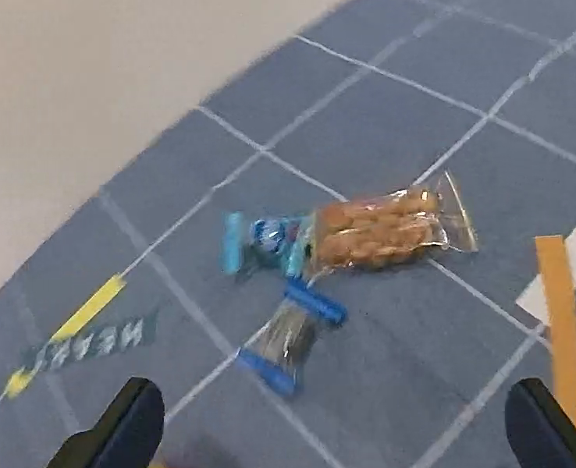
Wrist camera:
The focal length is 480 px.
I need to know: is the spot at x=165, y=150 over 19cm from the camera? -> yes
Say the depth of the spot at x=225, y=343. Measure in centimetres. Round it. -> About 29cm from the camera.
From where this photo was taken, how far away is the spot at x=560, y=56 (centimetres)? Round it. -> It's about 34cm away.
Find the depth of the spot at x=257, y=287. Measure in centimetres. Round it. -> Estimated at 31cm.
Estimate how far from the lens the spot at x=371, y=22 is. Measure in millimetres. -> It's 451mm away.
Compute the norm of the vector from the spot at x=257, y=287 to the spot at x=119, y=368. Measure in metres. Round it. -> Around 0.11m.
